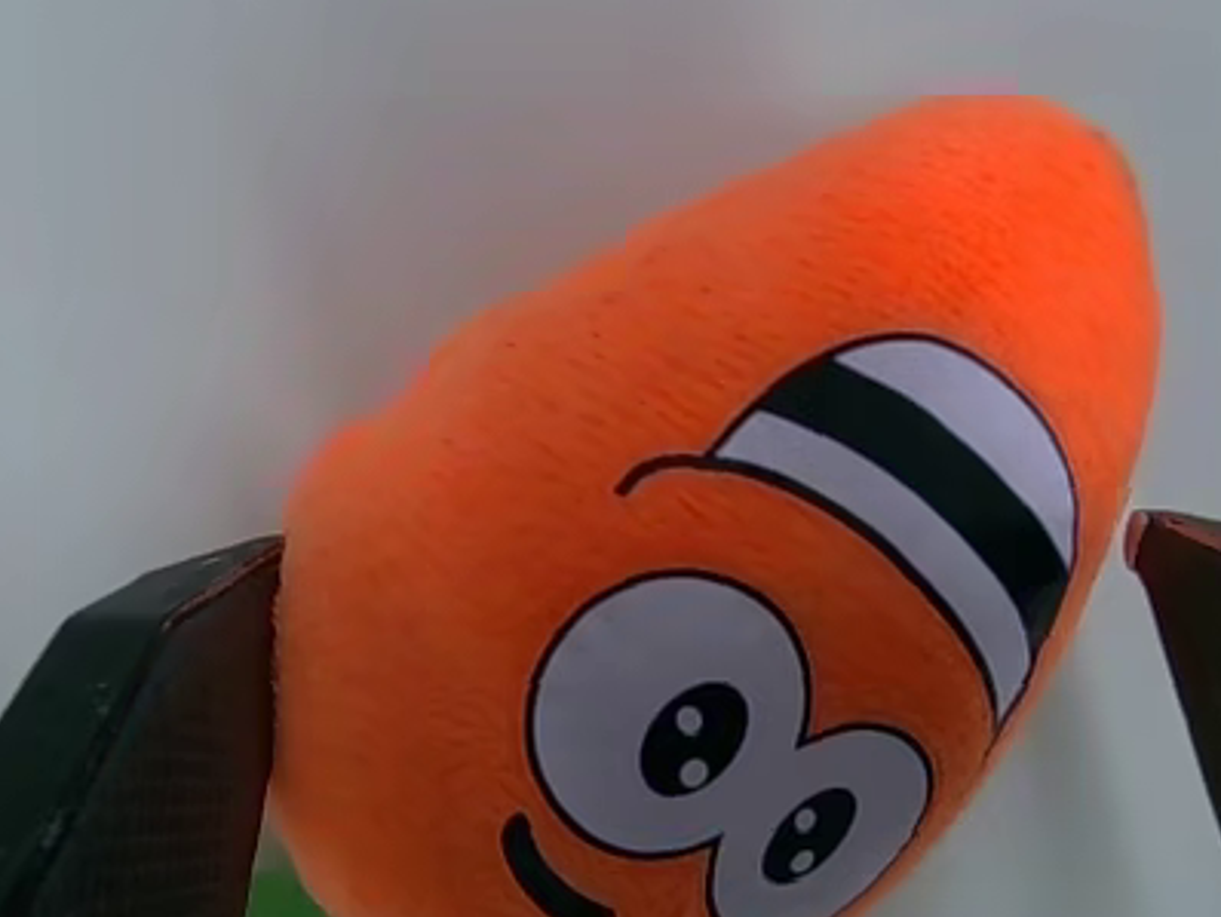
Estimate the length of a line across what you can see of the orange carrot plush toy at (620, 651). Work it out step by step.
Physical span ≈ 7.7 cm
Edges: (283, 836), (1155, 361)
Apparent span = √((1155 − 283)² + (836 − 361)²) = 993 px
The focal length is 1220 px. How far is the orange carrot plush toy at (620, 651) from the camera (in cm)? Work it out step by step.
Depth = focal length × physical span / apparent span = 1220 × 7.7 / 993 = 9.5 cm
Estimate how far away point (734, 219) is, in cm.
9.2
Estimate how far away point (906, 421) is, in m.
0.090
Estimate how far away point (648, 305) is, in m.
0.091
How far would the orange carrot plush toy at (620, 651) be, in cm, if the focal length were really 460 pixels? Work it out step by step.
Depth = focal length × physical span / apparent span = 460 × 7.7 / 993 = 3.6 cm
